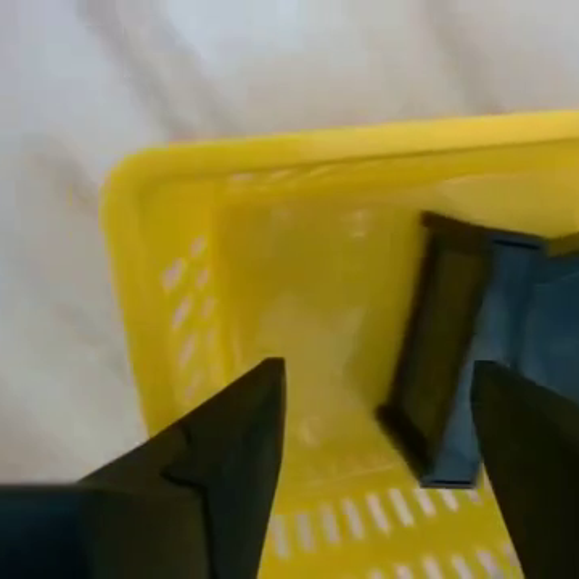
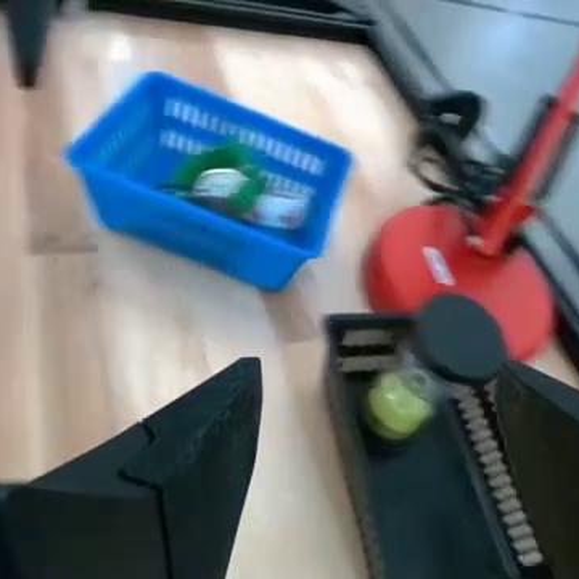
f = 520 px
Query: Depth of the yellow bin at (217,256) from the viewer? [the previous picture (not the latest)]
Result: 13.2 cm
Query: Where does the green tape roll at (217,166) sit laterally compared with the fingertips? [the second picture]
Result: 8.9 cm to the left
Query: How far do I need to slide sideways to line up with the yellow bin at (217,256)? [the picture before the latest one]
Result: 3.9 cm to the left
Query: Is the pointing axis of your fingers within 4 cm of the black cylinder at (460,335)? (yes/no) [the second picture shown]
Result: No
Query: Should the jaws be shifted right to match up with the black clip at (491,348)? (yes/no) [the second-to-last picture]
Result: Yes
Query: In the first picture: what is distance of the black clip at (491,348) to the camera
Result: 12.6 cm
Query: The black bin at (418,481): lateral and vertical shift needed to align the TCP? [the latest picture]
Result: 4.0 cm to the right; 15.0 cm down
